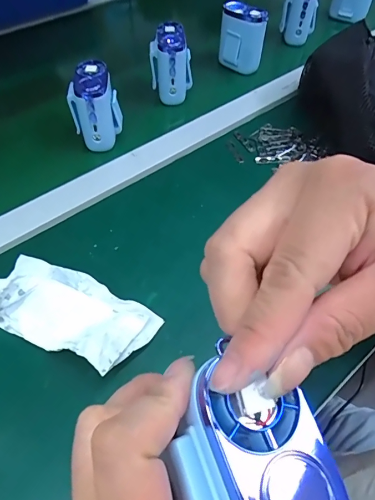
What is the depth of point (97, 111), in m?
0.422
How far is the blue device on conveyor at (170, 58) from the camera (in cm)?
51.2
